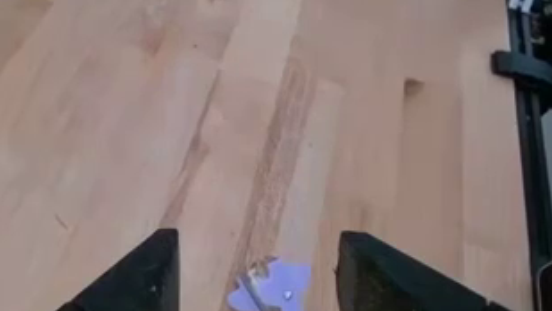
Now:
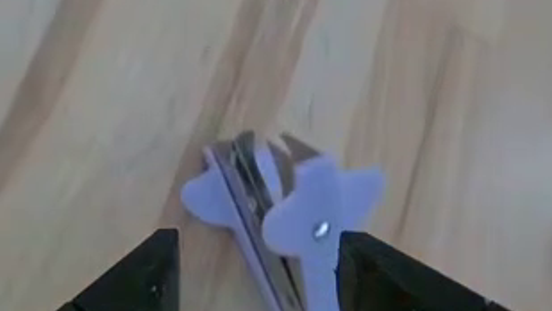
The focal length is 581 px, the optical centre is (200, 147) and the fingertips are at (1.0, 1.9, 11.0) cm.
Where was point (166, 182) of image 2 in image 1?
[219, 297]
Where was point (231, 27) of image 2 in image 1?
[243, 221]
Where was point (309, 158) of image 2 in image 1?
[274, 260]
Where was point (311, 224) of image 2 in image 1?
[282, 291]
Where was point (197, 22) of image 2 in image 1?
[225, 221]
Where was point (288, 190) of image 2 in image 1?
[268, 275]
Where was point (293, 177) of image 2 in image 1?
[267, 270]
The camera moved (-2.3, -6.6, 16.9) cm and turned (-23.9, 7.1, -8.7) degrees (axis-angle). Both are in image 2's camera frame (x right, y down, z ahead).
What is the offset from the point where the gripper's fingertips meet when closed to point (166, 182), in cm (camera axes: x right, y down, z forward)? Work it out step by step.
Match in image 1: (219, 297)
Lens distortion: small
Without the rotation = (219, 297) rotated by (23.9, -7.1, 8.7) degrees = (142, 47)
Shift in y = 47 - 182 = -135 px
Pixels from centre = 47 - 147 = -100 px
Depth = (focal length * move down - pixels from centre * move ahead) / shift = (581 * (-6.6) - (-100) * 16.9) / (-135) = (-3834.6 - (-1690)) / (-135) = -2144.6 / (-135) = 15.9 cm
Right of the camera = (x - centre x) * depth / focal length = (166 - 200) * 15.9 / 581 = -0.9 cm
Down from the camera = (y - centre y) * depth / focal length = (182 - 147) * 15.9 / 581 = 1.0 cm
Offset = (right, down, depth) - fingertips = (-0.9, 1.0, 15.9) - (1.0, 1.9, 11.0) = (-1.9, -0.9, 4.9) cm
If I closed now, would that point be between the fingertips? no
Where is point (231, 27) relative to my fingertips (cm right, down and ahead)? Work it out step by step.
Match in image 1: (243, 221)
Lens distortion: small
Without the rotation = (243, 221) rotated by (23.9, -7.1, 8.7) degrees = (177, -26)
Shift in x = 177 - 231 = -54 px
Pixels from centre = 177 - 200 = -23 px
Depth = (focal length * move right - pixels from centre * move ahead) / shift = (581 * (-2.3) - (-23) * 16.9) / (-54) = (-1336.3 - (-388.7)) / (-54) = -947.6 / (-54) = 17.5 cm
Right of the camera = (x - centre x) * depth / focal length = (231 - 200) * 17.5 / 581 = 0.9 cm
Down from the camera = (y - centre y) * depth / focal length = (27 - 147) * 17.5 / 581 = -3.6 cm
Offset = (right, down, depth) - fingertips = (0.9, -3.6, 17.5) - (1.0, 1.9, 11.0) = (-0.1, -5.5, 6.5) cm
If I closed now, would that point be between the fingertips? no
